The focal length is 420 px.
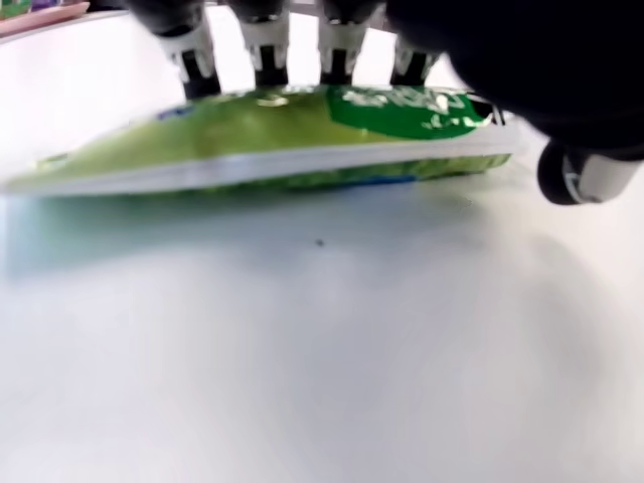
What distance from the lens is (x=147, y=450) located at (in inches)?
2.54

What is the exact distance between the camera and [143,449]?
0.065m

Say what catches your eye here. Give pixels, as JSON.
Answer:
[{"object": "toothpaste", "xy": [273, 136]}]
